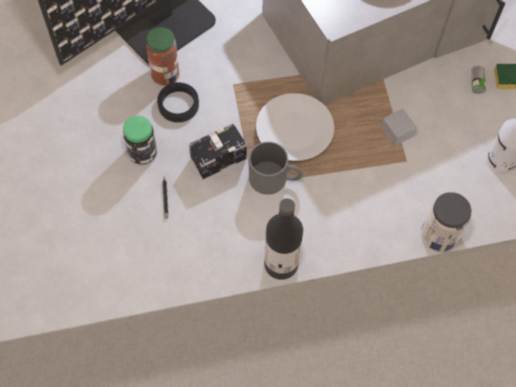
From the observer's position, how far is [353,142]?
2039 millimetres

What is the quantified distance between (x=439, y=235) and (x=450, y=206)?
0.074 metres

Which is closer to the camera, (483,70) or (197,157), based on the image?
(197,157)

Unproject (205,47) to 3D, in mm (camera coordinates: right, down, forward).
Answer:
(-130, -367, 2154)

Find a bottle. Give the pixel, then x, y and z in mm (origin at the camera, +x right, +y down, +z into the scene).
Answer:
[283, 242], at (50, 97, 1708)

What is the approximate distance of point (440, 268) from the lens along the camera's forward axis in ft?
8.851

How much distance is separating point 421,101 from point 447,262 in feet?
2.569

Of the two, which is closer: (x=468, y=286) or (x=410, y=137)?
(x=410, y=137)

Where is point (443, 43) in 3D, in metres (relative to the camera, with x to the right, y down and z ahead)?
(0.454, -0.365, 2.098)

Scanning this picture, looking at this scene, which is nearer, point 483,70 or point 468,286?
point 483,70

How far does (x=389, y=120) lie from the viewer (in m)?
2.017

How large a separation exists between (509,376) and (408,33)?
114.7cm

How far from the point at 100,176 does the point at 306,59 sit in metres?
0.556

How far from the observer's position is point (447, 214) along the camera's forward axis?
180.3 centimetres

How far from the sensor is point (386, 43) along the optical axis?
1.971 m

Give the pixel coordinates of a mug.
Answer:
(270, 164)

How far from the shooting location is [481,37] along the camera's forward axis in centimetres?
215.0

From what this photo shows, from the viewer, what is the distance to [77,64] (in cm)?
212.7

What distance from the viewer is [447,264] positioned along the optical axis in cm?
270.4
